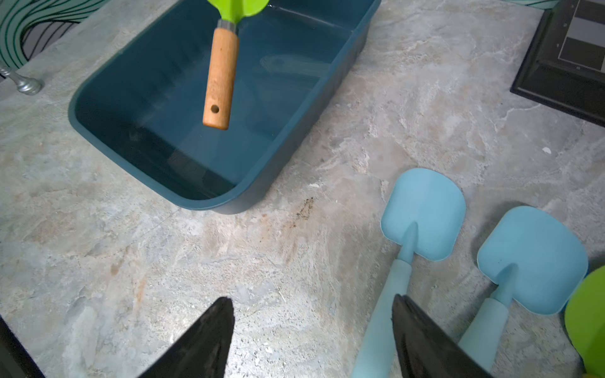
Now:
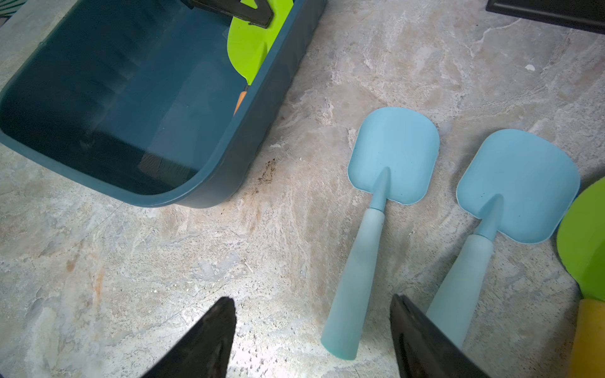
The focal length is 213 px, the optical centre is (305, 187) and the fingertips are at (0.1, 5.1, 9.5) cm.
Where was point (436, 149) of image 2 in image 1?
[462, 214]
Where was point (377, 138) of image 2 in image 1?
[408, 194]
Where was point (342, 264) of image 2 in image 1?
[369, 307]
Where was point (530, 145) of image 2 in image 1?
[545, 223]
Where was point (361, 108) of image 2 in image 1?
[394, 163]
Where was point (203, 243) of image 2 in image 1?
[241, 267]
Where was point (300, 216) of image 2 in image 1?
[332, 255]
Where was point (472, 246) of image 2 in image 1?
[489, 308]
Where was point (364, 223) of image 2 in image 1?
[392, 272]
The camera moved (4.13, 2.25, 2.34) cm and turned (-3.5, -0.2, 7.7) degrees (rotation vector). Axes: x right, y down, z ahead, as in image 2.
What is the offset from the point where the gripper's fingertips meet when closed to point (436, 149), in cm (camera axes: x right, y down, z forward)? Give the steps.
In image 1: (462, 214)
Lens distortion: small, but non-square pixels can throw off triangulation
Depth ≈ 19.1 cm
Right of the camera ≈ 11.7 cm
Down from the camera ≈ -3.2 cm
From the fingertips = (right, down, depth) - fingertips = (11.7, -3.2, 19.1) - (0.1, 5.1, 9.5) = (11.6, -8.3, 9.6) cm
Between the fingers? no
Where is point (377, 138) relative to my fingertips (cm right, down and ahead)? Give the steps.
In image 1: (408, 194)
Lens distortion: small
Corrected for the turn = (408, 194) rotated by (3.5, 0.2, -7.7) degrees = (408, 167)
Parallax in x = 408 - 377 = 31 px
Pixels from centre = 408 - 305 = 103 px
Depth = (focal length × move right - pixels from centre × move ahead) / parallax = (213 × 4.13 - 103 × 2.34) / 31 = (879.69 - 241.02) / 31 = 638.67 / 31 = 20.6 cm
Right of the camera ≈ 6.9 cm
Down from the camera ≈ -4.5 cm
From the fingertips = (right, down, depth) - fingertips = (6.9, -4.5, 20.6) - (0.1, 5.1, 9.5) = (6.8, -9.6, 11.1) cm
Between the fingers? no
